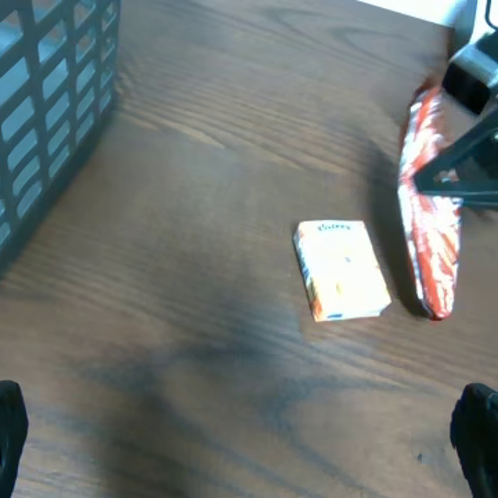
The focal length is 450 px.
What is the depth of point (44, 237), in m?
0.32
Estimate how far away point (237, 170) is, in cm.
38.5
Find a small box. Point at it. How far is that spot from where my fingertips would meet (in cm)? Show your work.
Where the fingertips would meet: at (233, 409), depth: about 9.5 cm
Small box: at (346, 285), depth: about 31.9 cm
Forward = object depth - fingertip depth = 31.9 - 9.5 = 22.4 cm
Right of the fingertips: about 7.8 cm
Down from the fingertips: about -0.9 cm
Distance = sqrt(forward^2 + right^2 + down^2) = sqrt(22.4^2 + 7.8^2 + (-0.9)^2) = 23.7 cm
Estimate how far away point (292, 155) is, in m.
0.41
